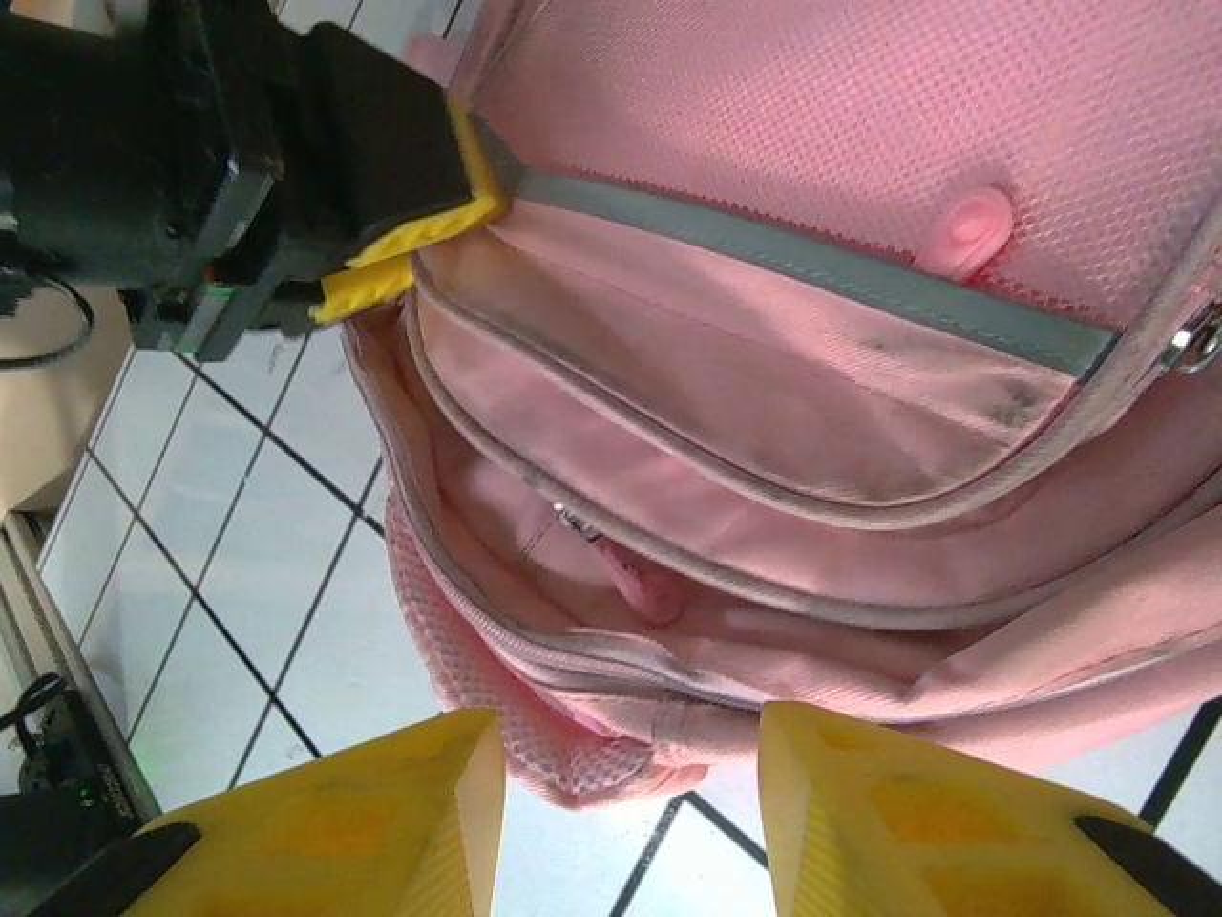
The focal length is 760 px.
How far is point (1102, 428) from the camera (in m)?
0.135
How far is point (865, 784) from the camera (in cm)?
6.9
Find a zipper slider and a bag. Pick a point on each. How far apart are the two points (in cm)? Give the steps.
Zipper slider: at (655, 593), depth ≈ 19.1 cm
Bag: at (804, 400), depth ≈ 16.5 cm
Difference across the image ≈ 5.6 cm
Depth difference = 19.1 - 16.5 = 2.6 cm
Distance = √(difference across the image² + depth difference²) = √(5.6² + 2.6²) = 6.2 cm
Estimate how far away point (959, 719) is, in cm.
15.4
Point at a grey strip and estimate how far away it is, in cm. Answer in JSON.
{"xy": [1045, 339], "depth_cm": 13.2}
